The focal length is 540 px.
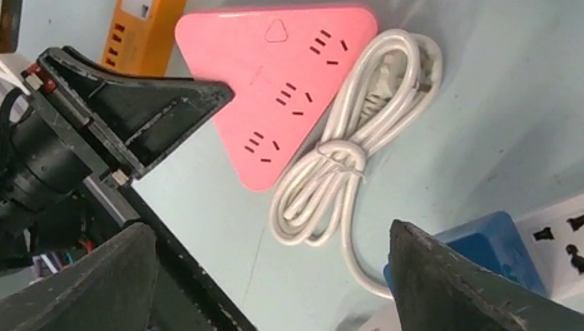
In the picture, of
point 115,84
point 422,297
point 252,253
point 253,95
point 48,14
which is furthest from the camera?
point 48,14

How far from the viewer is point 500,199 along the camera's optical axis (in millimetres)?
344

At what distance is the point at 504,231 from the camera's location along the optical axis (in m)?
0.29

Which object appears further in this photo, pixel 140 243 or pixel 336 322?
pixel 336 322

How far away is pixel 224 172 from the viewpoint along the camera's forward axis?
456mm

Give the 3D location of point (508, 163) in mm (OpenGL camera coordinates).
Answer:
(135, 1, -341)

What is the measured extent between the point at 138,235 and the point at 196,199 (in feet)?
1.16

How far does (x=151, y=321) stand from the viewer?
51.0 cm

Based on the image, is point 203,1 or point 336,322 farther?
point 203,1

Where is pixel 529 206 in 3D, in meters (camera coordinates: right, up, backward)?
(0.146, -0.025, -0.335)

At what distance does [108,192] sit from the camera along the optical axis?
53.5 cm

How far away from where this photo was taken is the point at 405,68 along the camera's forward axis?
0.34 metres

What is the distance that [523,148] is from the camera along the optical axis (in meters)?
0.34

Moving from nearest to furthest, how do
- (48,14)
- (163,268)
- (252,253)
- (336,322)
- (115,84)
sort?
(115,84) < (336,322) < (252,253) < (163,268) < (48,14)

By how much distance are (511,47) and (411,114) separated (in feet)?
0.24

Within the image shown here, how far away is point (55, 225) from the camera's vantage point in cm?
50.0

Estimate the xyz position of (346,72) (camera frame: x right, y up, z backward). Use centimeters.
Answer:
(3.6, 6.3, -36.5)

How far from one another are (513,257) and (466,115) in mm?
108

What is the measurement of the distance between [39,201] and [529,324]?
0.35m

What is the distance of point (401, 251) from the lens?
0.13m

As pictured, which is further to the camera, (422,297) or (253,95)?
(253,95)

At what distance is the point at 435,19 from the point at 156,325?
0.37m

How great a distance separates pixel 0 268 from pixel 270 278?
0.22 m
